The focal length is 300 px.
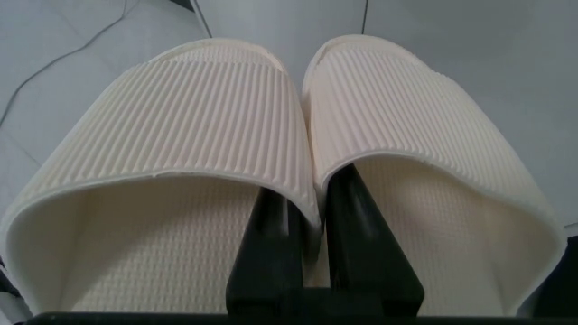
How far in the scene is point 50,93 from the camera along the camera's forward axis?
98.8 centimetres

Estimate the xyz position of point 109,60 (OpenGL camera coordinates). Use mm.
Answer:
(-618, 354, -1020)

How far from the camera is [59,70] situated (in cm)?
103.2

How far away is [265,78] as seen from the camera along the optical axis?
131 millimetres

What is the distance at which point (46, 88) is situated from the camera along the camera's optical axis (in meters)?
1.000

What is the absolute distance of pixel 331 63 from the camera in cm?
14.2

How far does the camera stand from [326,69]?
141 mm

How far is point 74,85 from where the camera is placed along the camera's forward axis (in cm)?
98.6

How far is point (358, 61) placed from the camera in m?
0.140

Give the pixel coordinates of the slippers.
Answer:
(217, 126)
